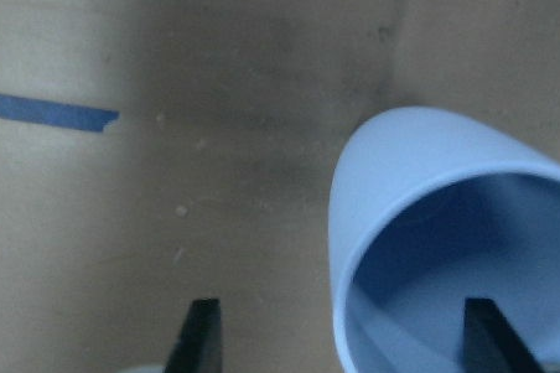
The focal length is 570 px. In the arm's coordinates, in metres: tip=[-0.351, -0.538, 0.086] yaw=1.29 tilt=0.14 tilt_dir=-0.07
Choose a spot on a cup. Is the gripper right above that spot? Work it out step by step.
Cup: pixel (399, 171)
Going straight down, the gripper lands at: (347, 317)
Gap right in the picture ≈ 0.013 m
Gap up in the picture ≈ 0.043 m
Picture right, in the arm's axes = (cos(yaw), sin(yaw)) = (cos(1.29), sin(1.29)) = (0.277, 0.961)
Picture up, in the arm's axes = (-sin(yaw), cos(yaw)) = (-0.961, 0.277)
Move = gap right × picture right + gap up × picture up = 0.013 × (0.277, 0.961) + 0.043 × (-0.961, 0.277) = (-0.038, 0.024) m
Target = tip + move = (-0.351, -0.538) + (-0.038, 0.024) = (-0.389, -0.514) m
Length of the move = √((-0.038)² + 0.024²) = 0.045 m
Lined up (within 0.02 m)? 0.045 ≥ 0.02, so no
